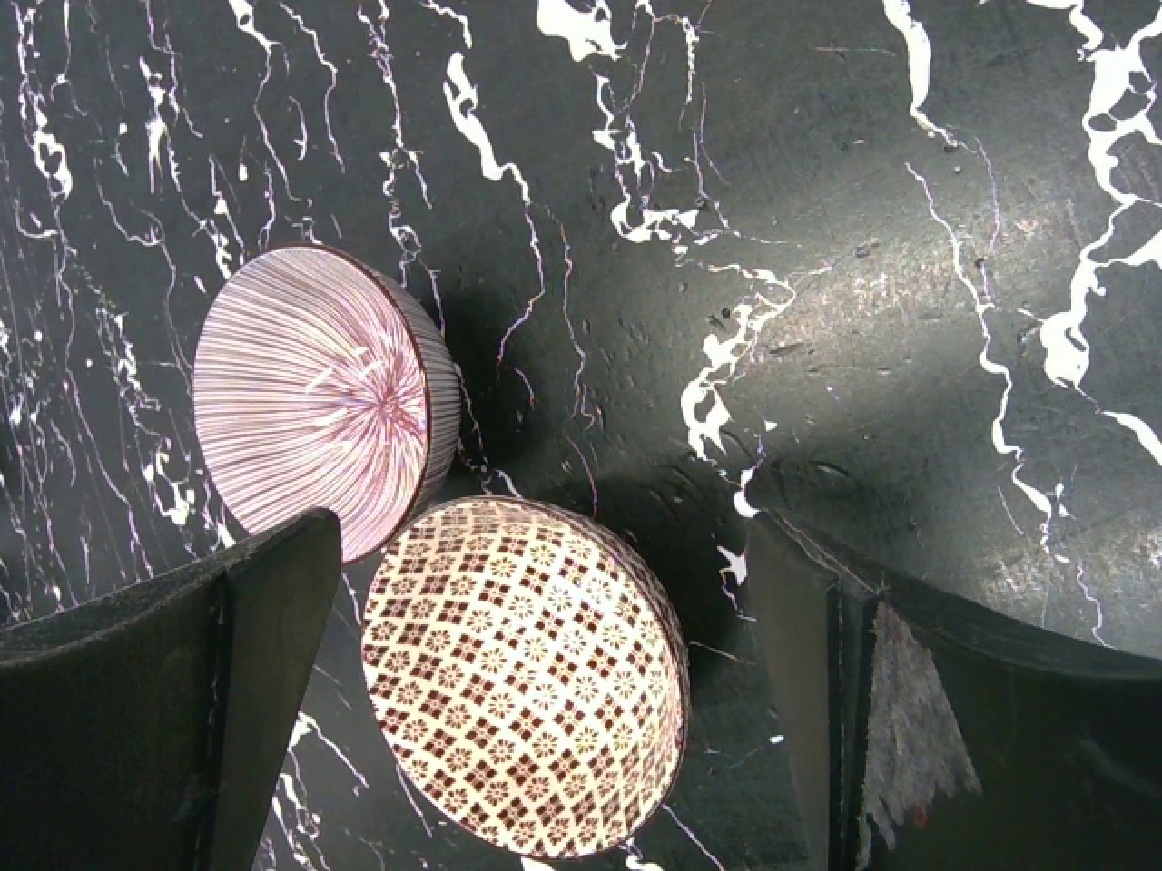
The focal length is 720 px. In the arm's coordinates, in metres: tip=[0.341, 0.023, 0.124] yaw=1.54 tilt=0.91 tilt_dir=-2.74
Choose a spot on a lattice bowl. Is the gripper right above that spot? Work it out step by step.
Lattice bowl: at (527, 652)
Where the gripper would land: (700, 467)
Error right in the picture: about -0.063 m
Error up in the picture: about -0.073 m
Picture right, in the arm's axes = (cos(yaw), sin(yaw)) = (cos(1.54), sin(1.54)) = (0.031, 1.000)
Picture up, in the arm's axes = (-sin(yaw), cos(yaw)) = (-1.000, 0.031)
Move = error right * picture right + error up * picture up = -0.063 * (0.031, 1.000) + (-0.073) * (-1.000, 0.031) = (0.071, -0.065) m
New position = tip + move = (0.341, 0.023) + (0.071, -0.065) = (0.412, -0.042) m
Length of the move = sqrt(0.071^2 + (-0.065)^2) = 0.096 m
Lined up (within 0.02 m)? 0.096 >= 0.02, so no
